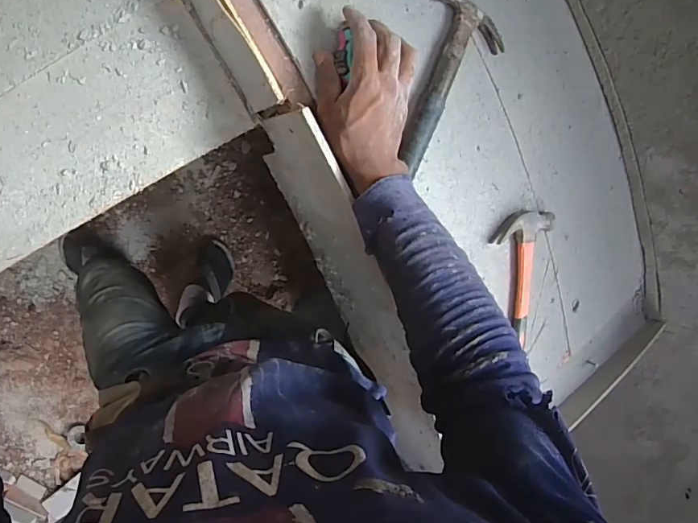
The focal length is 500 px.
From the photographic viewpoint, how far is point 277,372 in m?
0.45

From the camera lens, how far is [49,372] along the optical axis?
4.062 feet

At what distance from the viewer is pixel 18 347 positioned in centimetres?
118.3

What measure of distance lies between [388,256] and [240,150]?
0.94 meters

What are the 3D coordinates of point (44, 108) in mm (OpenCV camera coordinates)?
(-354, -185, 486)

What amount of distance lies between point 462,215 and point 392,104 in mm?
185

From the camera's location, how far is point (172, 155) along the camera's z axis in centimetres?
56.0

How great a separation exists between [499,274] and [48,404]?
130.6 centimetres

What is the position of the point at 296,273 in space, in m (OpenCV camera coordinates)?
(-0.151, 0.034, 1.433)

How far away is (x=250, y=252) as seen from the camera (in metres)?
1.38

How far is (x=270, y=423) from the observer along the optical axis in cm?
36.2

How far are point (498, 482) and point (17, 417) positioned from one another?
147.0 centimetres

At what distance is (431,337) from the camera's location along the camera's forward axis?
0.43m

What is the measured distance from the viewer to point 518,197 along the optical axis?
2.069ft

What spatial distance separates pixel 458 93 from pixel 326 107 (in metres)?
0.19

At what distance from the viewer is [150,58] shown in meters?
0.52

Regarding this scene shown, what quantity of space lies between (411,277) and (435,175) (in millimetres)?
175

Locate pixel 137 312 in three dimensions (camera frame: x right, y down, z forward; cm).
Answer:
(-30.9, 7.9, 68.3)
